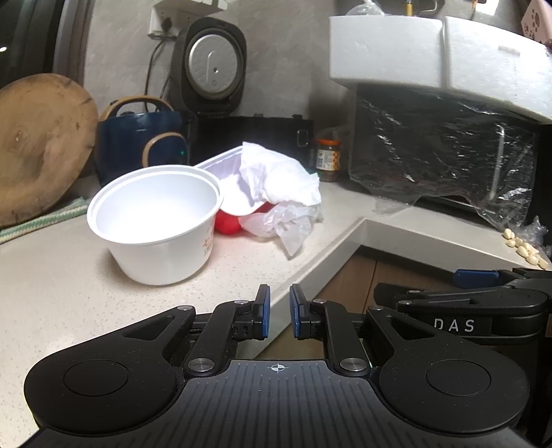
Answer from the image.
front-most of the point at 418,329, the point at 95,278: the point at 418,329
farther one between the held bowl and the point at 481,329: not in frame
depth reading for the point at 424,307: 11.5 cm
